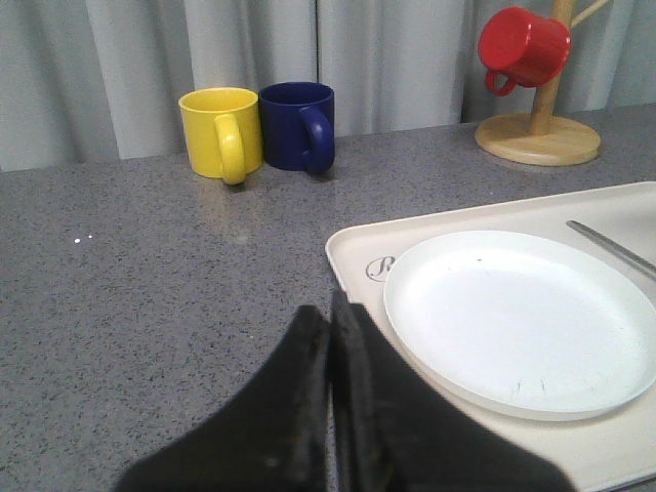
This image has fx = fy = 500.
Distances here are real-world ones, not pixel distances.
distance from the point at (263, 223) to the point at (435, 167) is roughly 221 mm
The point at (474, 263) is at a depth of 424 mm.
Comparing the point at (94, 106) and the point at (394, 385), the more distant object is the point at (94, 106).
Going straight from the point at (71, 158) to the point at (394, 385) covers 655 mm.
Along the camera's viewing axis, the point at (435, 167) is 587 mm out.
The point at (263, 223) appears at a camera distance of 490 mm.
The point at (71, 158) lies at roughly 634 mm from the camera.
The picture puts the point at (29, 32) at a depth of 552 mm.
